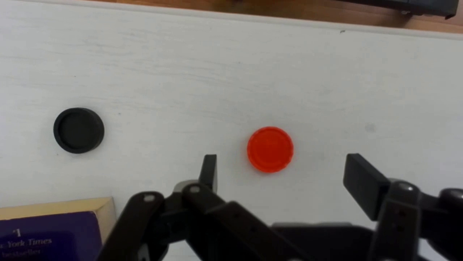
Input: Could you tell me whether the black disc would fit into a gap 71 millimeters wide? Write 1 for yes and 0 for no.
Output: 1
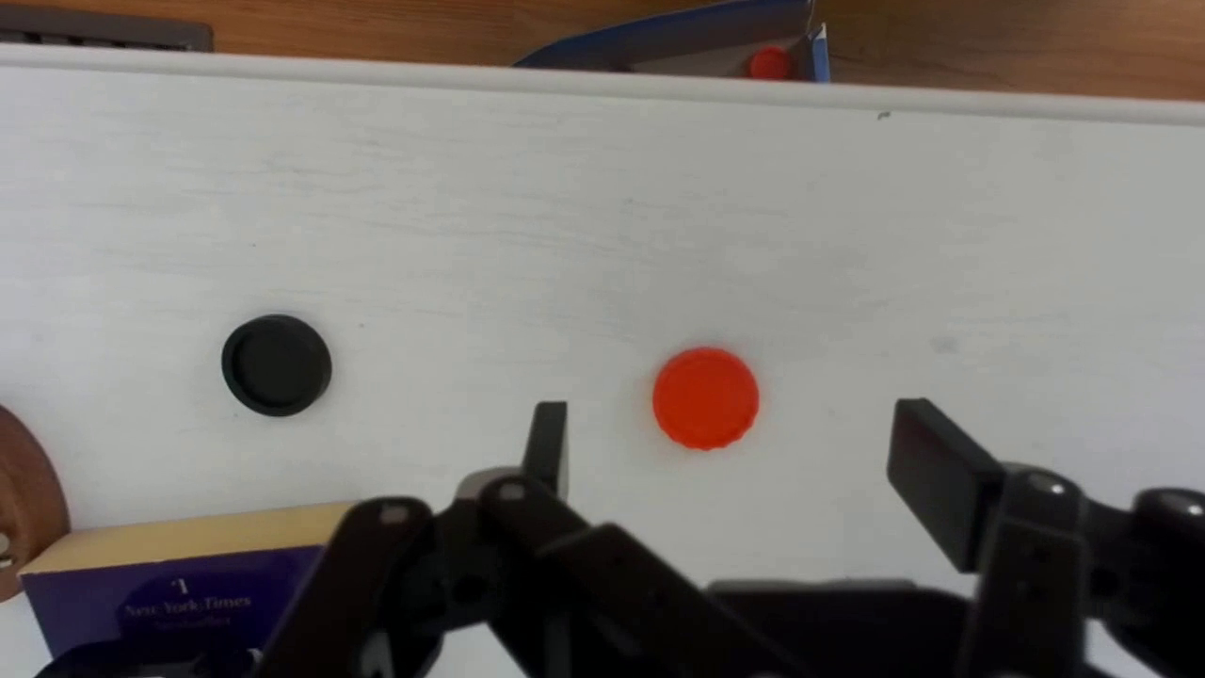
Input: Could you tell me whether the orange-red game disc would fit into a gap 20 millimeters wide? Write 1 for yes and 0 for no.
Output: 0
